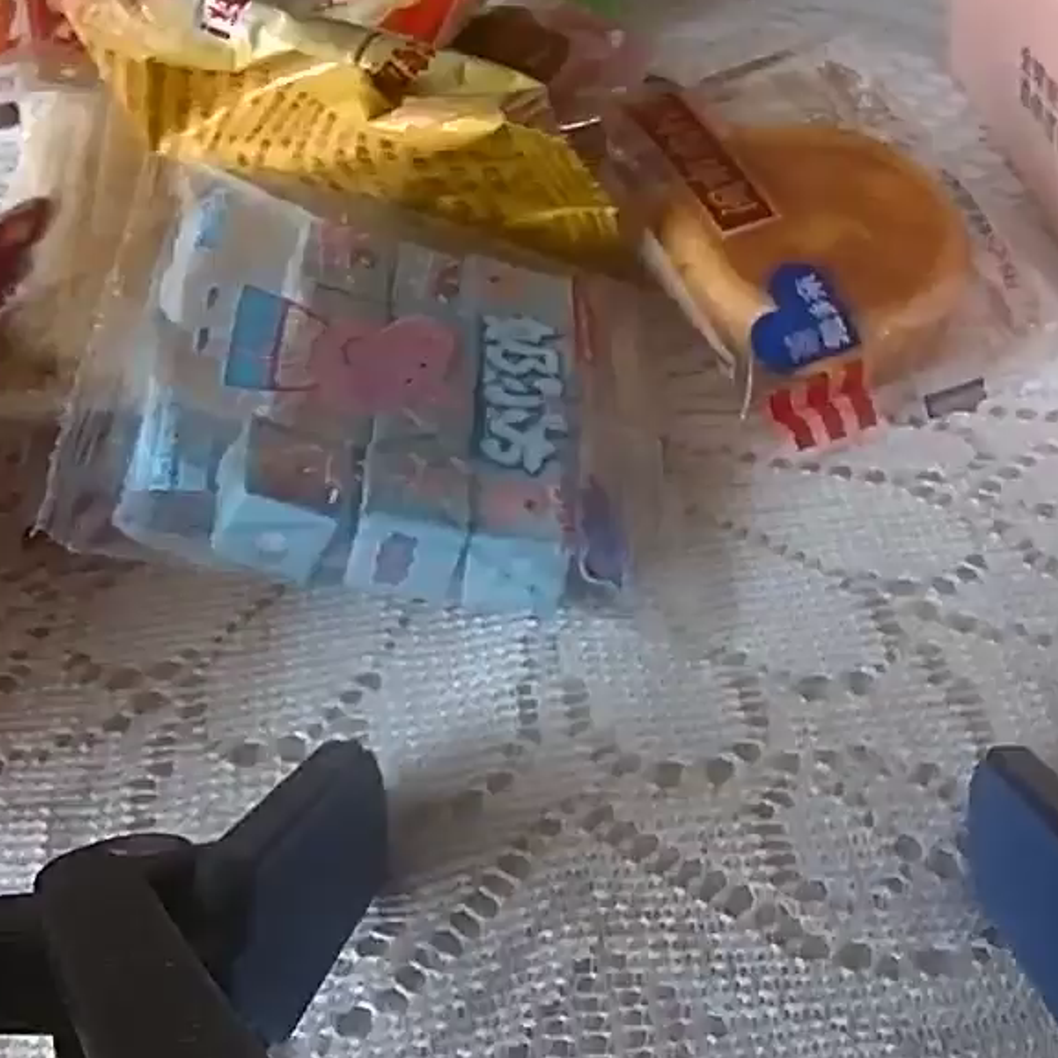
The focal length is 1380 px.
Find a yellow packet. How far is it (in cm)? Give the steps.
Location: (228, 81)
Edge pixels: (329, 188), (370, 34)
Size in pixels = √((370 - 329)² + (188 - 34)²) = 159 px
Real size ≈ 2.5 cm
Depth = focal length × real size / size in pixels = 1380 × 2.5 / 159 = 21.7 cm
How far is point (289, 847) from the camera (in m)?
0.113
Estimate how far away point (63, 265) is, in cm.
20.0
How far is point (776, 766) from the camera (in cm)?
16.9
